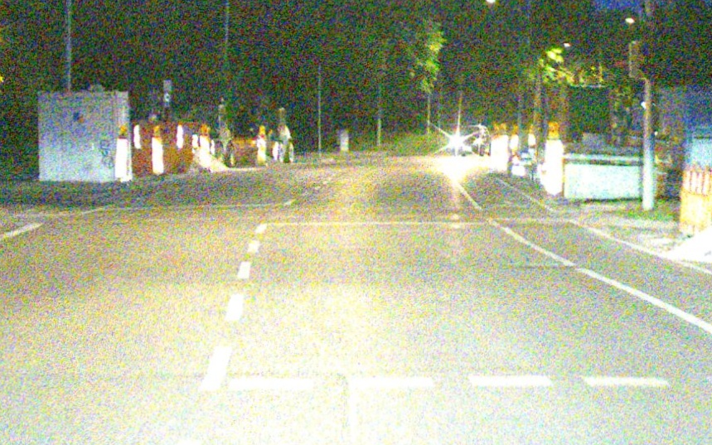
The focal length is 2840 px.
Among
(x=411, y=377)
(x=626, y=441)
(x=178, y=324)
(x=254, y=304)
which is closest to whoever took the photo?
(x=626, y=441)

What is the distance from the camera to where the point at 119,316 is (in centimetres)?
2306

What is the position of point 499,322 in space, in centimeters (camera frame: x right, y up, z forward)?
(110, -77, 2185)

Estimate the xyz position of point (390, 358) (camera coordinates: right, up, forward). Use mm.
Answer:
(228, -889, 18785)

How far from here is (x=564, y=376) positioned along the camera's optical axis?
17302 mm

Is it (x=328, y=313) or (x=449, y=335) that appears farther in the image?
(x=328, y=313)

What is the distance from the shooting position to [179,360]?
18.8 metres

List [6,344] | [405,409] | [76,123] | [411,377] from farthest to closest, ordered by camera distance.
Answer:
[76,123], [6,344], [411,377], [405,409]

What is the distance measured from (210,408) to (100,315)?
24.6ft

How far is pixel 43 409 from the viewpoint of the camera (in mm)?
15565

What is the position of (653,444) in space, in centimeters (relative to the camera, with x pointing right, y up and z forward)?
(144, -107, 1373)

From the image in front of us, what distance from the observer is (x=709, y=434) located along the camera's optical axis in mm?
14191

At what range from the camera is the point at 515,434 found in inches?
558

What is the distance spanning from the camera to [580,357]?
1876 cm

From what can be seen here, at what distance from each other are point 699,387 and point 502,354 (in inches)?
102

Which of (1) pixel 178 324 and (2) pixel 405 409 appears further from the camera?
(1) pixel 178 324

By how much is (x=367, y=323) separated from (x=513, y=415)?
7015 mm

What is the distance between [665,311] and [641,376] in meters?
6.14

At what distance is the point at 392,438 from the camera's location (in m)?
14.1

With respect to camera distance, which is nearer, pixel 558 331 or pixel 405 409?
pixel 405 409

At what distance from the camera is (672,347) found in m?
19.5

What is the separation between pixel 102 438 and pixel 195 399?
214 centimetres

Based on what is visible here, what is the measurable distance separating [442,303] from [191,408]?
28.1ft
